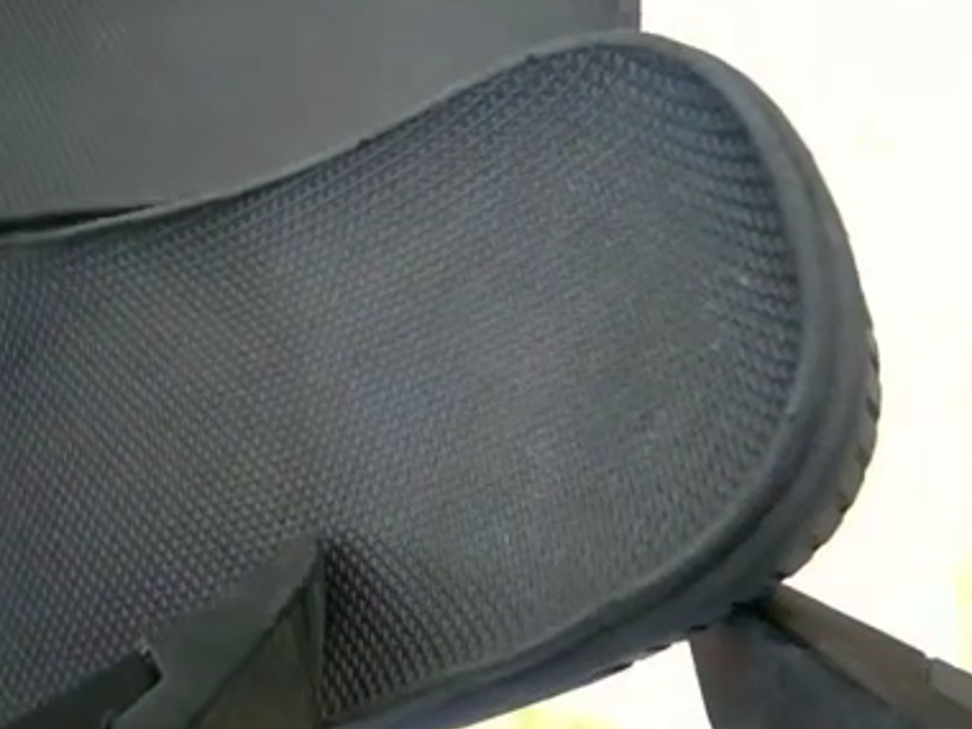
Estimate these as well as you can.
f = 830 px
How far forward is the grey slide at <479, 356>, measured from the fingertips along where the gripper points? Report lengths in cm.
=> It's 1.0 cm.
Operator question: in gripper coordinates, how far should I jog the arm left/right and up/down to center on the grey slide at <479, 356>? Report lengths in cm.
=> Shift 0.4 cm to the left and 2.8 cm up.
